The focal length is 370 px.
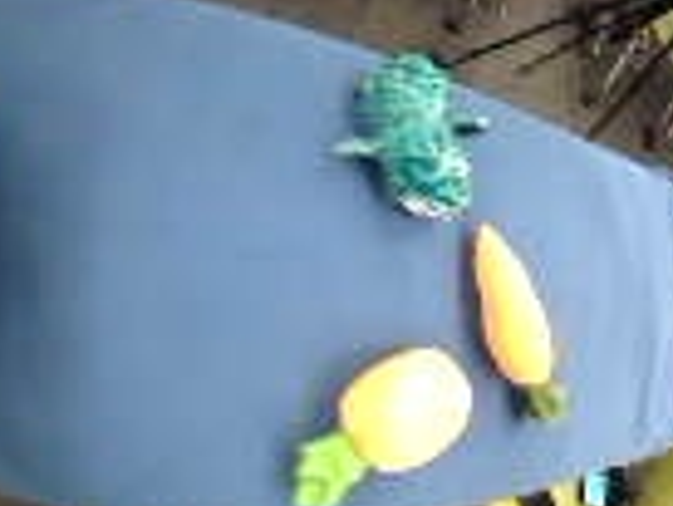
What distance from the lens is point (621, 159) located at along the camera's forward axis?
451 mm

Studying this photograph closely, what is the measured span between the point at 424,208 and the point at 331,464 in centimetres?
22.3

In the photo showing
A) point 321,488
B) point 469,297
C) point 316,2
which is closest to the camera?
point 321,488

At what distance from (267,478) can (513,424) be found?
259mm

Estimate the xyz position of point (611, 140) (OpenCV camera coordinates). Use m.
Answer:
(1.282, -0.584, 1.421)

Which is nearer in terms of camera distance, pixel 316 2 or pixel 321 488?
pixel 321 488

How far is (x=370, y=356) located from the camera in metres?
0.32

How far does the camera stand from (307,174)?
31.9 centimetres

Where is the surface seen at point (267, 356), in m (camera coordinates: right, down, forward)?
(-0.057, 0.080, 0.294)

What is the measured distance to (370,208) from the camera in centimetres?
33.3

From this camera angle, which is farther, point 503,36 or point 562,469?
point 503,36

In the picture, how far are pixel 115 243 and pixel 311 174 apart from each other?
0.17m

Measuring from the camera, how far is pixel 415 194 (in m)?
0.30

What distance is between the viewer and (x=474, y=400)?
0.34m

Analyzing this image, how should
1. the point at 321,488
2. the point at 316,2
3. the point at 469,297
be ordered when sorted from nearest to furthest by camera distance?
the point at 321,488 < the point at 469,297 < the point at 316,2

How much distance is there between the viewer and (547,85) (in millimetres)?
1334

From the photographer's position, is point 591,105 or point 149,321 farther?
point 591,105

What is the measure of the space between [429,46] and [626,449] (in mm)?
1315

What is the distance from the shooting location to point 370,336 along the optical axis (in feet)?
1.05

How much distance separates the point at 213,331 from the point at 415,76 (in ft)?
0.85

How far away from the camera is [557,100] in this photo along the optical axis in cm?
134.0

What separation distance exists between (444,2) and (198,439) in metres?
1.55

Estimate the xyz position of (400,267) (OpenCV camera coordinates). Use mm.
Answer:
(57, 13, 334)
